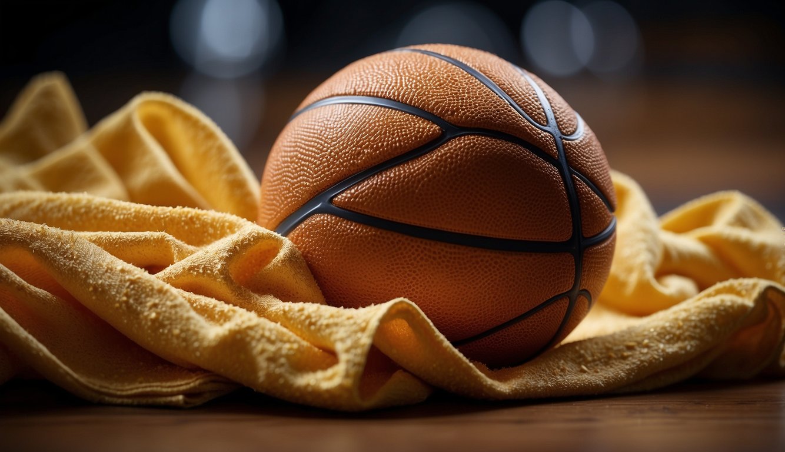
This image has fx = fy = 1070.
<question>Which is nearer to us in this shot, the point at column 702, row 209 or the point at column 27, row 388?
1. the point at column 27, row 388
2. the point at column 702, row 209</question>
<answer>1</answer>
<question>depth from camera for the orange basketball at column 448, row 199
1. 100.7 cm
2. 33.3 cm
3. 69.6 cm
4. 48.1 cm</question>
<answer>3</answer>
<question>what depth is the point at column 733, row 349 at
1. 78.6 cm
2. 163.0 cm</question>
<answer>1</answer>
<question>camera to the point at column 442, row 301 distance pls
1. 70.5 cm
2. 44.9 cm</question>
<answer>1</answer>
<question>how far is it the orange basketball at column 448, row 199 to the point at column 733, row 349
1. 25.6 cm
2. 12.3 cm
3. 5.9 cm
4. 2.9 cm</question>
<answer>1</answer>
